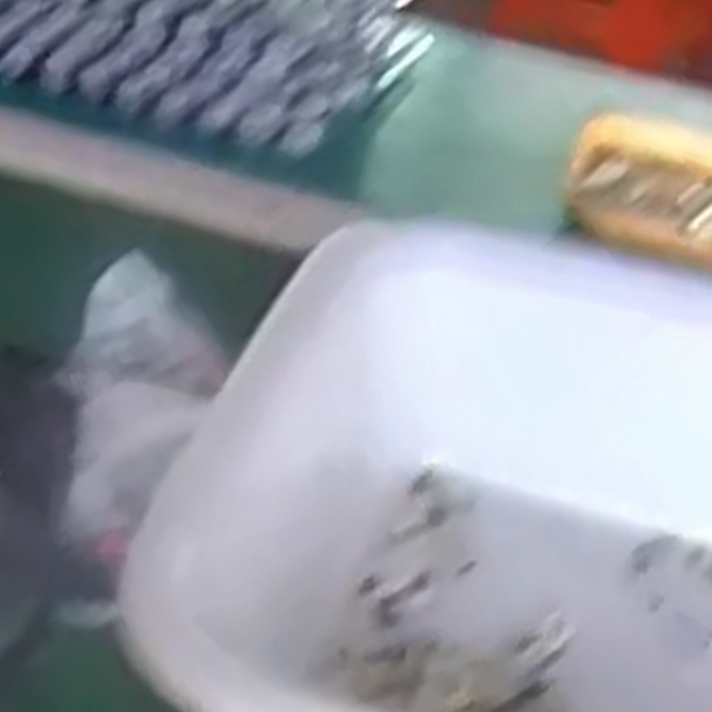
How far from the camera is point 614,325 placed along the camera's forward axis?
655 mm

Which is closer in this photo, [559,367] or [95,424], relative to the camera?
[95,424]

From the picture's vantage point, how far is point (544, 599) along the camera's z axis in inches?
24.12

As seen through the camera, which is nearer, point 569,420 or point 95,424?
point 95,424

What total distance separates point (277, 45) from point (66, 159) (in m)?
0.123

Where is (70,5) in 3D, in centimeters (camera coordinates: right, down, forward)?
(-15.2, -18.7, 88.2)

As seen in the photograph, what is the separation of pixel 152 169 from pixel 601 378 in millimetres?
285

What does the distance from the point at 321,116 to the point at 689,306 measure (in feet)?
1.058

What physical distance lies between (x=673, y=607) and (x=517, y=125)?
56.0 centimetres

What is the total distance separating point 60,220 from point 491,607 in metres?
0.324

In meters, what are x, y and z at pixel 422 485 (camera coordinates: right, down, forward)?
(0.025, 0.049, 0.658)

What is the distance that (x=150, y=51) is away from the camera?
887mm

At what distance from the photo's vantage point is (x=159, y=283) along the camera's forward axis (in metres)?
0.641

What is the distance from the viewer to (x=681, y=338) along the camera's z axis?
66.1 centimetres

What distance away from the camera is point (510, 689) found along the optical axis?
1.839ft

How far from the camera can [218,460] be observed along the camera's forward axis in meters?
0.518

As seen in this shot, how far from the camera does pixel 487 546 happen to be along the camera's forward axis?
0.630 metres

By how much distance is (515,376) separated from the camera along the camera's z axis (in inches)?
25.69

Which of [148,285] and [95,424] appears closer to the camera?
[95,424]

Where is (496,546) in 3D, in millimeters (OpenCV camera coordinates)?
(50, 68, 631)

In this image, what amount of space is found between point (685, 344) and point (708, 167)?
0.306 m
